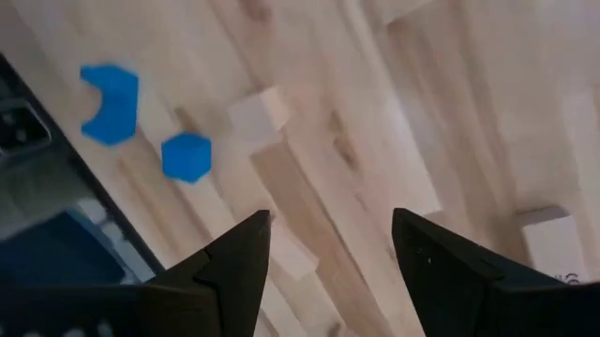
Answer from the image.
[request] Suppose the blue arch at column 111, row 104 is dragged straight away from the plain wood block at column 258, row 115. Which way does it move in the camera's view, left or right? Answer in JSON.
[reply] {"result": "left"}
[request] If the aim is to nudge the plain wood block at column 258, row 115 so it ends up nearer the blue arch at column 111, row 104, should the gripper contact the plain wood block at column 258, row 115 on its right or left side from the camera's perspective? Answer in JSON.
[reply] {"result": "right"}
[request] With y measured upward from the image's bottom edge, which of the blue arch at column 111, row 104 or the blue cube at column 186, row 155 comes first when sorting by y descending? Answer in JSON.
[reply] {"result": "the blue arch"}
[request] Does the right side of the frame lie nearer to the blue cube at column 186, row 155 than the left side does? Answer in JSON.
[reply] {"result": "no"}
